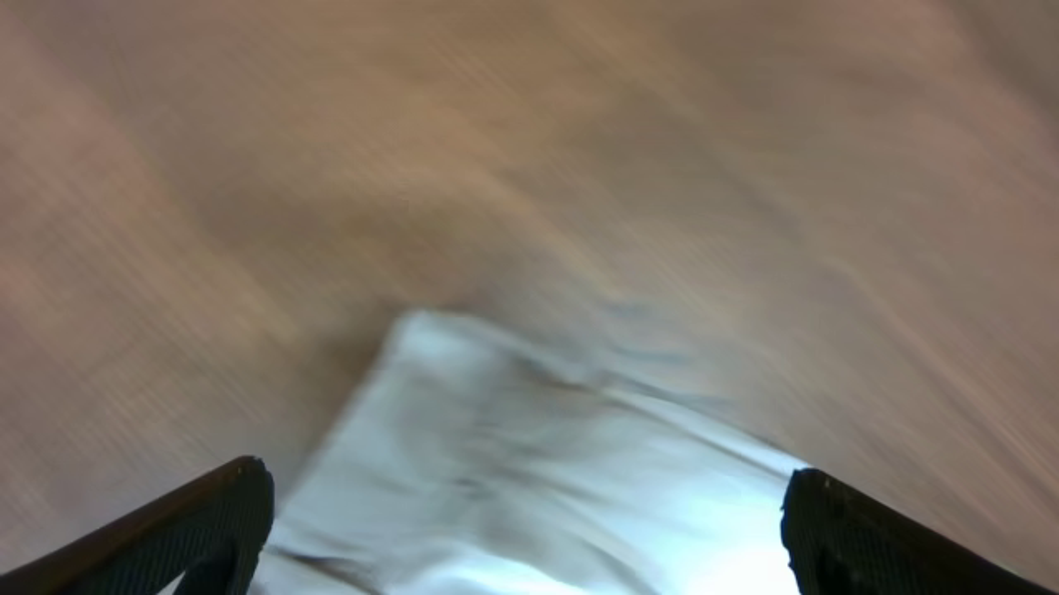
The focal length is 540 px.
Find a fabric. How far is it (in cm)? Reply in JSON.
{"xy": [517, 473], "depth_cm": 24.5}
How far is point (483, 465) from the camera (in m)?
0.244
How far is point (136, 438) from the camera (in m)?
0.226
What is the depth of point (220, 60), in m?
0.250
